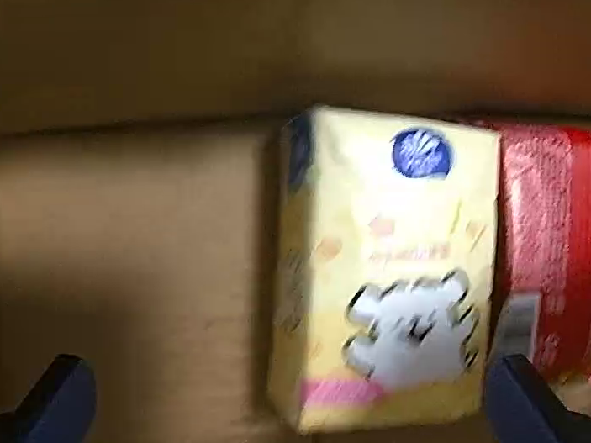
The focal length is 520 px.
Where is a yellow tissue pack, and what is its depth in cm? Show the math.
Location: (389, 207)
Opposite edges: (376, 426), (393, 115)
Apparent size = sqrt((393 - 376)**2 + (426 - 115)**2) = 311 px
True size ~ 8.3 cm
Depth = focal length * true size / apparent size = 520 * 8.3 / 311 = 13.9 cm
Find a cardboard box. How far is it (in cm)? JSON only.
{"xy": [11, 169], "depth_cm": 15.3}
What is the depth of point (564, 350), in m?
0.149
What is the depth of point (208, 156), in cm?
16.0
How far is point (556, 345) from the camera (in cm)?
14.9
